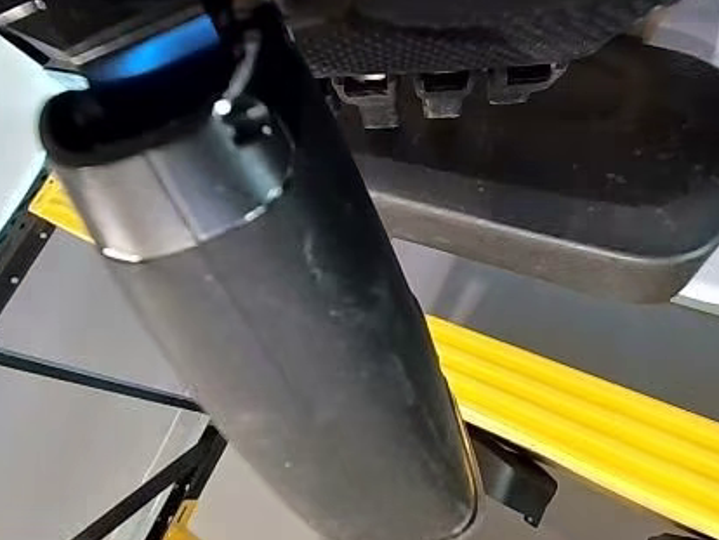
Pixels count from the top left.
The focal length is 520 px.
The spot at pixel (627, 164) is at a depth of 14.4 cm.
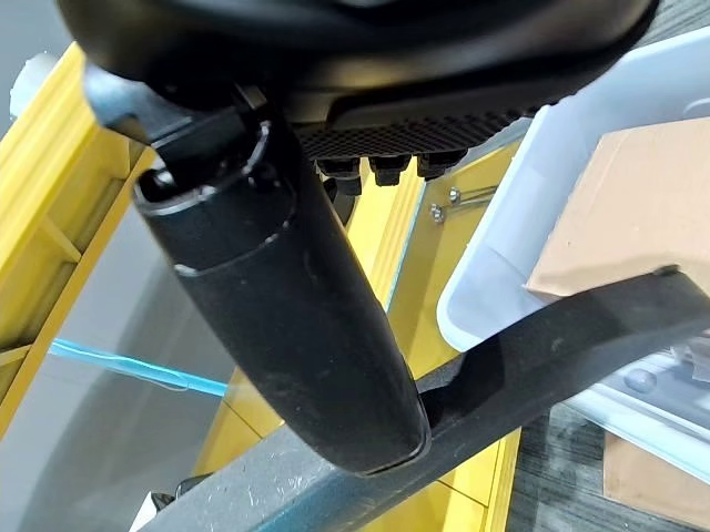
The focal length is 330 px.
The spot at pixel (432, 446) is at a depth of 10.0 cm.
